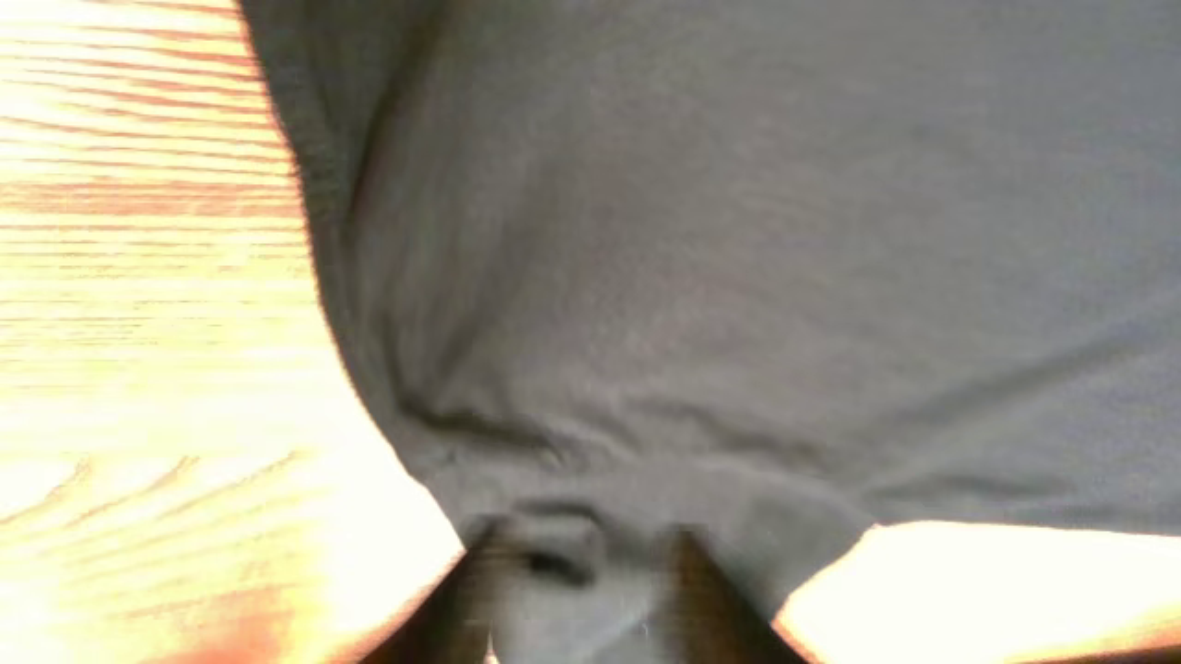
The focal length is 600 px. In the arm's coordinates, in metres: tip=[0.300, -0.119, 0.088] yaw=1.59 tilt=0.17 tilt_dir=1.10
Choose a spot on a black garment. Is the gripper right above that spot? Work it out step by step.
Black garment: at (748, 242)
Spot straight below the gripper: (541, 278)
Gap right in the picture ≈ 0.063 m
Gap up in the picture ≈ 0.008 m
Picture right, in the arm's axes = (cos(yaw), sin(yaw)) = (cos(1.59), sin(1.59)) = (-0.019, 1.000)
Picture up, in the arm's axes = (-sin(yaw), cos(yaw)) = (-1.000, -0.019)
Move = gap right × picture right + gap up × picture up = 0.063 × (-0.019, 1.000) + 0.008 × (-1.000, -0.019) = (-0.009, 0.063) m
Goal = tip + move = (0.300, -0.119) + (-0.009, 0.063) = (0.291, -0.056) m
Length of the move = √((-0.009)² + 0.063²) = 0.064 m
Lined up (within 0.02 m)? 0.064 ≥ 0.02, so no
